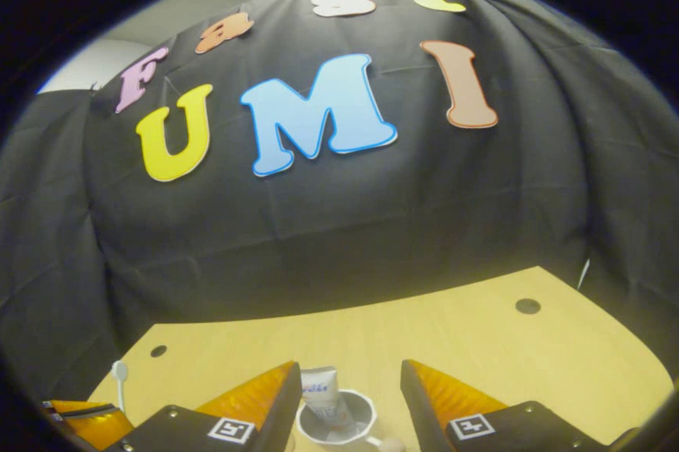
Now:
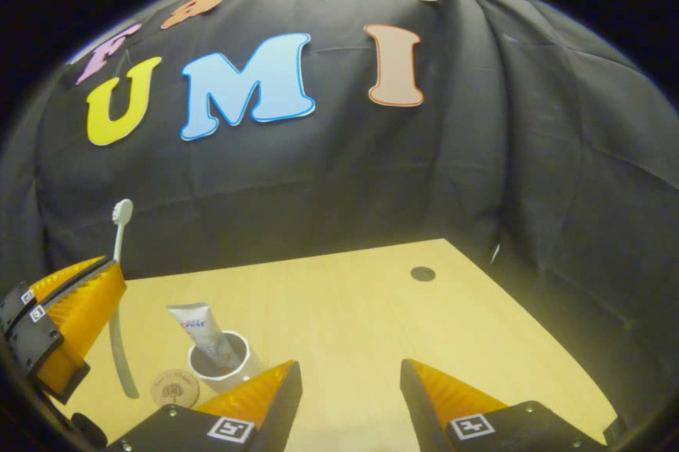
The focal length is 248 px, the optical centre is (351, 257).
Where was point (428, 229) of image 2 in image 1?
[522, 258]
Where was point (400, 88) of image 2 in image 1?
[474, 108]
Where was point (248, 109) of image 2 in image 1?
[325, 140]
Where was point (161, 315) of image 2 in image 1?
[247, 364]
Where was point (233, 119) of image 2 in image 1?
[310, 152]
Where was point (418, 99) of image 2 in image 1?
[493, 118]
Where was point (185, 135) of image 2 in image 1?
[258, 170]
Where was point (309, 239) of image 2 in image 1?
[405, 277]
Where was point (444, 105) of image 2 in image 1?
[516, 122]
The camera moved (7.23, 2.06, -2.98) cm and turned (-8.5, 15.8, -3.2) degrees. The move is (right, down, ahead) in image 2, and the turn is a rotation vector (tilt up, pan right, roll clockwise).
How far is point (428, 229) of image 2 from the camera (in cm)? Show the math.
Same point in image 1: (522, 258)
Lens distortion: too large to triangulate
Depth by eye ≈ 69.2 cm
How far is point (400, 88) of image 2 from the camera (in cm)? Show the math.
Same point in image 1: (474, 108)
Lens distortion: too large to triangulate
Depth by eye ≈ 46.9 cm
